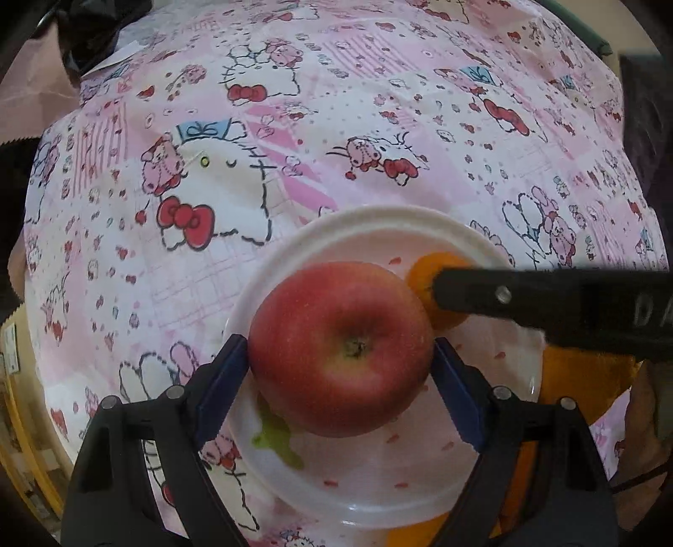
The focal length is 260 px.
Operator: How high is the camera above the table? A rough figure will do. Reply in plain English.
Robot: The camera is at 15 cm.
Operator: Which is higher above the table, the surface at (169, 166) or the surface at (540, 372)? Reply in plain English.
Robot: The surface at (540, 372) is higher.
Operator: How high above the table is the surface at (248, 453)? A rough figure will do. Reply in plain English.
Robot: Its height is 2 cm.
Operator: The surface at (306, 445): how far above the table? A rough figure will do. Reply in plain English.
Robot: It's 0 cm up.
